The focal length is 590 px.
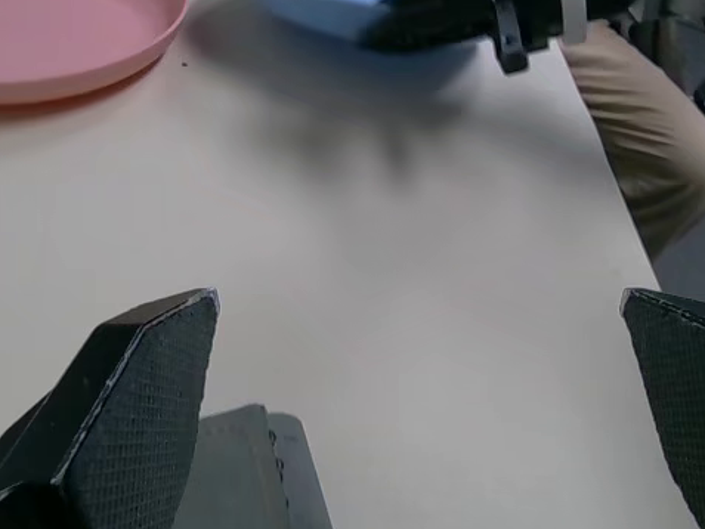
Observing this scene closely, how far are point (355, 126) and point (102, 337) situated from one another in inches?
10.78

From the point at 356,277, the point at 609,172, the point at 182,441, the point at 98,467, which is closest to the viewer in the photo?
the point at 98,467

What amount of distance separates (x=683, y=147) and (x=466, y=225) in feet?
2.07

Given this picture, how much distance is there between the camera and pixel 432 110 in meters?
0.35

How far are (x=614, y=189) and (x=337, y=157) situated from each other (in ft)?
0.51

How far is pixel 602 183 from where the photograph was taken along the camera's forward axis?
12.72 inches

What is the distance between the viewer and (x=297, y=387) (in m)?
0.21

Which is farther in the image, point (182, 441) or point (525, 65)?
point (525, 65)

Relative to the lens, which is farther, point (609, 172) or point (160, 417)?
point (609, 172)

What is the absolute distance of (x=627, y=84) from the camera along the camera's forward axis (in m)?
0.77

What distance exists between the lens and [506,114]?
0.36m

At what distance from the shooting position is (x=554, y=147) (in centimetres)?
34.3

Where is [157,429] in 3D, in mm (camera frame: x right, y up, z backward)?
(-25, -21, -76)

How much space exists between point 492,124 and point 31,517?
13.12 inches

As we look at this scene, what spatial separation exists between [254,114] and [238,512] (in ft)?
0.76

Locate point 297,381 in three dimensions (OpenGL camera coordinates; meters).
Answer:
(-0.020, -0.043, -0.214)

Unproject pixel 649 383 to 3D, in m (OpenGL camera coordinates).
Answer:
(0.049, -0.020, -0.094)

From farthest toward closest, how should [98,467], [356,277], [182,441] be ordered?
[356,277]
[182,441]
[98,467]

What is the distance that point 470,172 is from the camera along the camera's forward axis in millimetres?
316

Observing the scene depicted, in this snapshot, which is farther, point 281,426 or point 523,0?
point 523,0

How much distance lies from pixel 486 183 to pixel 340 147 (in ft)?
0.27

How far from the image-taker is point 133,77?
34.1 centimetres

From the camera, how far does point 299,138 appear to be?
318mm
